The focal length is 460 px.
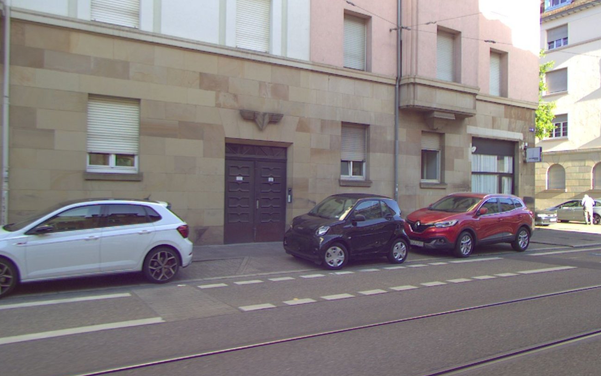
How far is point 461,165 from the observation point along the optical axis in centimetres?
1793

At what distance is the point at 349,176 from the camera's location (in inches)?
604

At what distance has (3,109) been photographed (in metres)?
9.93

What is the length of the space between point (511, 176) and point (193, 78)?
14370mm

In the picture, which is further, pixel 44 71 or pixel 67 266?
pixel 44 71

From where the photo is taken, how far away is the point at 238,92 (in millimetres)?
12934

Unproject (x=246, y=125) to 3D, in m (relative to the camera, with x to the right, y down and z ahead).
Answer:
(-1.56, -1.73, 13.07)

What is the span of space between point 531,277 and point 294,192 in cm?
719

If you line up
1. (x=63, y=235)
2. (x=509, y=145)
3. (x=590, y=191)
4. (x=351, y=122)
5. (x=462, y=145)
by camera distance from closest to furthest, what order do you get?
(x=63, y=235)
(x=351, y=122)
(x=462, y=145)
(x=509, y=145)
(x=590, y=191)

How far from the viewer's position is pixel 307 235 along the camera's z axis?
9901mm

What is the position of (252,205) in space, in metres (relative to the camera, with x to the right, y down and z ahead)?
(-1.43, 0.51, 13.50)

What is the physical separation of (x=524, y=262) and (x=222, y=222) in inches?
305

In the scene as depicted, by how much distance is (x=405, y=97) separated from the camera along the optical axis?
1571 cm

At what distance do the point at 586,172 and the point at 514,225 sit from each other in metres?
23.9

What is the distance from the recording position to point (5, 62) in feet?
32.6

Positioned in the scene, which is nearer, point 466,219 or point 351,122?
point 466,219

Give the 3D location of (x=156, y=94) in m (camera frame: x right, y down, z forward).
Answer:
(-3.75, -2.32, 11.74)

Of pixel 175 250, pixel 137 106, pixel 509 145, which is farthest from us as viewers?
pixel 509 145

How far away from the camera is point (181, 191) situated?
39.7 ft

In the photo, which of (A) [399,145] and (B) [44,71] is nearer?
(B) [44,71]

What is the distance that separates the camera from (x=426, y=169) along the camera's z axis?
59.2ft

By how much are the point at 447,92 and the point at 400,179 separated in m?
3.51

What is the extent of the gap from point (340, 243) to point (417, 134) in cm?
817
